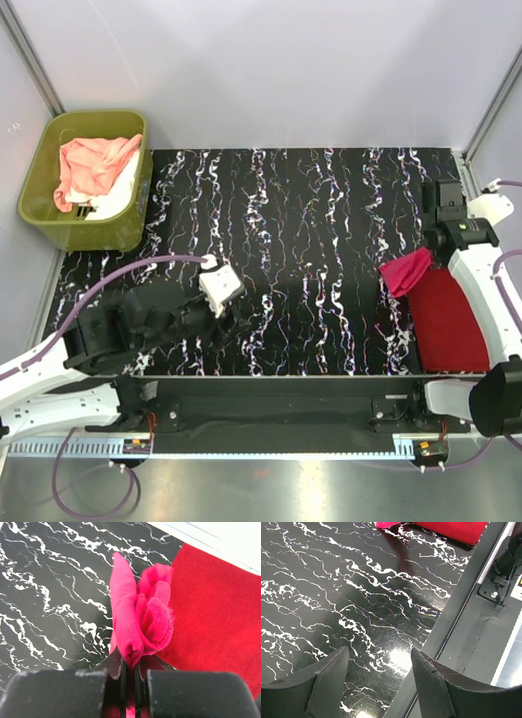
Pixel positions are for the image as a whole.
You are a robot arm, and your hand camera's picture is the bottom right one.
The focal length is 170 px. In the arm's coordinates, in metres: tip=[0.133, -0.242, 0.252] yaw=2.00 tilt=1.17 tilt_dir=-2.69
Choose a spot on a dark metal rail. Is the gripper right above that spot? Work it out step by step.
Dark metal rail: pixel (451, 610)
Going straight down, the gripper lands at: (383, 670)
Gap right in the image: about 0.164 m
Gap up in the image: about 0.144 m
Image right, in the arm's axes = (cos(yaw), sin(yaw)) = (cos(2.00), sin(2.00)) = (-0.416, 0.909)
Image up, in the arm's axes = (-sin(yaw), cos(yaw)) = (-0.909, -0.416)
Move = gap right * image right + gap up * image up = 0.164 * (-0.416, 0.909) + 0.144 * (-0.909, -0.416) = (-0.199, 0.089) m
Target = tip + move = (0.133, -0.242) + (-0.199, 0.089) = (-0.066, -0.153) m
Distance to move = sqrt((-0.199)^2 + 0.089^2) = 0.218 m
Lined up (within 0.02 m)? 0.218 >= 0.02, so no
